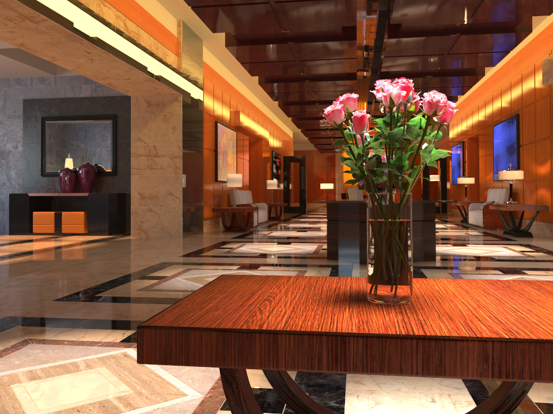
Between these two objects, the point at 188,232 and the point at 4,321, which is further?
the point at 188,232

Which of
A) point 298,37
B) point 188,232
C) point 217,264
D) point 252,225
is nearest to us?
point 217,264

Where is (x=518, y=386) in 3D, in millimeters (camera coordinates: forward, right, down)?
(1494, 699, 520)

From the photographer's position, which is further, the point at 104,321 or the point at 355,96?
the point at 104,321

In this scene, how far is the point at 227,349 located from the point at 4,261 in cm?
626

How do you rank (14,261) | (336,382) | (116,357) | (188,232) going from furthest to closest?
1. (188,232)
2. (14,261)
3. (116,357)
4. (336,382)

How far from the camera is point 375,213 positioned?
1.32 metres

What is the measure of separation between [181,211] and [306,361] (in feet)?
29.2

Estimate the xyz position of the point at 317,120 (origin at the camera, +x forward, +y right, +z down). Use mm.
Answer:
(16858, 1350, -2884)

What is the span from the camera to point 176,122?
974 centimetres

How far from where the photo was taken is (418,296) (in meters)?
1.42

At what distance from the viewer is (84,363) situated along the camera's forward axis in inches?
99.4

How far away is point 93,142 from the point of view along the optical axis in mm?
11105

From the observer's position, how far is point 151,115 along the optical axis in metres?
9.80

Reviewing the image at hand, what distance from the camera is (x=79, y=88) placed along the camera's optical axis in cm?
1118

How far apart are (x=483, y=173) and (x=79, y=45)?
11.7 m

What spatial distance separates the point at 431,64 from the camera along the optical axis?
31.3ft

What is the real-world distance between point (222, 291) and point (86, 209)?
10458 millimetres

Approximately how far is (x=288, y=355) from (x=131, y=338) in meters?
2.11

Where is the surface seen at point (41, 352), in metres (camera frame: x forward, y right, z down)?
(2.71, -1.23, 0.76)

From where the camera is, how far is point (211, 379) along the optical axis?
7.53ft

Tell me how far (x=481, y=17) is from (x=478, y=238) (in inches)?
157

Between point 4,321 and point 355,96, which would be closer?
point 355,96
